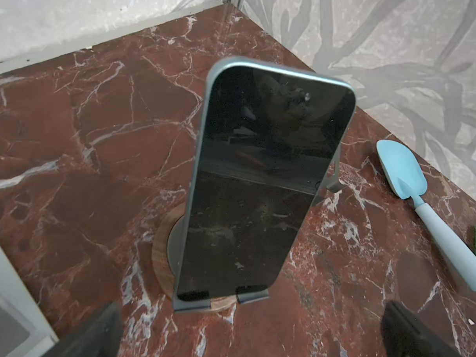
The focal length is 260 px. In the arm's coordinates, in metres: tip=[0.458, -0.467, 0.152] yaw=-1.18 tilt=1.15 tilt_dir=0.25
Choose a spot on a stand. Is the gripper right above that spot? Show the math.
Stand: at (163, 257)
Spot straight below the gripper: (196, 353)
Gap right in the image ≈ -0.036 m
Gap up in the image ≈ 0.060 m
Image right, in the arm's axes = (cos(yaw), sin(yaw)) = (cos(-1.18), sin(-1.18)) = (0.381, -0.925)
Image up, in the arm's axes = (-sin(yaw), cos(yaw)) = (0.925, 0.381)
Move = gap right · image right + gap up · image up = -0.036 · (0.381, -0.925) + 0.060 · (0.925, 0.381) = (0.042, 0.056) m
Target = tip + move = (0.458, -0.467) + (0.042, 0.056) = (0.500, -0.411) m
Distance to move = √(0.042² + 0.056²) = 0.070 m
Lined up (within 0.02 m)? 0.070 ≥ 0.02, so no
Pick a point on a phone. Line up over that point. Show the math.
Phone: at (264, 184)
Spot straight below the gripper: (196, 353)
Gap right in the image ≈ 0.009 m
Gap up in the image ≈ 0.058 m
Image right, in the arm's axes = (cos(yaw), sin(yaw)) = (cos(-1.18), sin(-1.18)) = (0.381, -0.925)
Image up, in the arm's axes = (-sin(yaw), cos(yaw)) = (0.925, 0.381)
Move = gap right · image right + gap up · image up = 0.009 · (0.381, -0.925) + 0.058 · (0.925, 0.381) = (0.057, 0.014) m
Target = tip + move = (0.458, -0.467) + (0.057, 0.014) = (0.515, -0.453) m
Distance to move = √(0.057² + 0.014²) = 0.059 m
Lined up before moving (within 0.02 m)? 0.059 ≥ 0.02, so no
